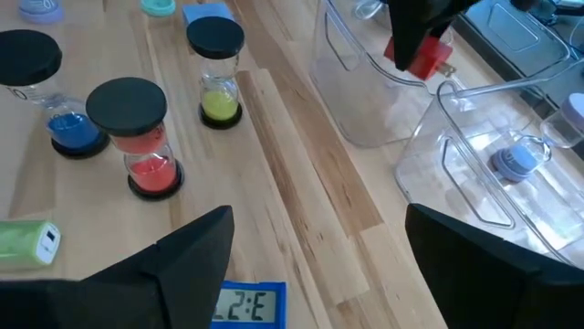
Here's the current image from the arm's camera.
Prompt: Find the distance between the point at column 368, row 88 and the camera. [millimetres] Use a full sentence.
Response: The distance between the lens and the point at column 368, row 88 is 266 millimetres.

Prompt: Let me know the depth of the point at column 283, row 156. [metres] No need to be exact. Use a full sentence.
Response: Along the camera's viewing axis, the point at column 283, row 156 is 0.31 metres out.

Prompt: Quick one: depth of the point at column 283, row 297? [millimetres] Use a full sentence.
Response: The point at column 283, row 297 lies at roughly 222 millimetres from the camera.

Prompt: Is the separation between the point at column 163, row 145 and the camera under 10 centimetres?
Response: No.

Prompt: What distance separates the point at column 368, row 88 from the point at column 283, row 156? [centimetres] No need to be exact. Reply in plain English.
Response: Straight-line distance, the point at column 368, row 88 to the point at column 283, row 156: 11 centimetres.

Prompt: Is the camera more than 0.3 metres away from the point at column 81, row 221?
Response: No.

